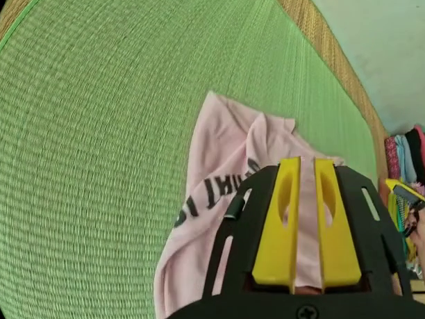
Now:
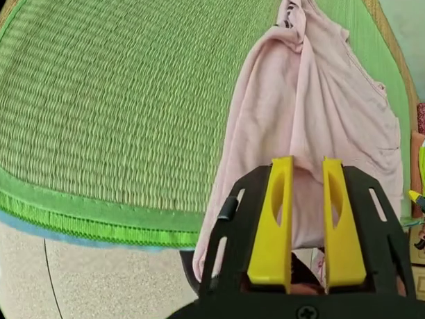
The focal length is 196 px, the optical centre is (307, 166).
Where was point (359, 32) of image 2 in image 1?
[312, 96]
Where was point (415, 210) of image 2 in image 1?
hidden
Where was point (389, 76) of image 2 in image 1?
[351, 132]
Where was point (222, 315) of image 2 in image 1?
on the gripper
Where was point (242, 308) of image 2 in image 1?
on the gripper
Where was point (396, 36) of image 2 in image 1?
[359, 75]
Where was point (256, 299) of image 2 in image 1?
on the gripper
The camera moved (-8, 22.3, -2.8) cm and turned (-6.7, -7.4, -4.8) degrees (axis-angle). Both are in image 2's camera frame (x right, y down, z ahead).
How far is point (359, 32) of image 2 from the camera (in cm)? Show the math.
Same point in image 1: (312, 96)
Lens distortion: too large to triangulate
Depth by eye ≈ 62.5 cm
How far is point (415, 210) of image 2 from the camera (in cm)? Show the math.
Same point in image 1: hidden, so can't triangulate
Depth by eye ≈ 111.6 cm
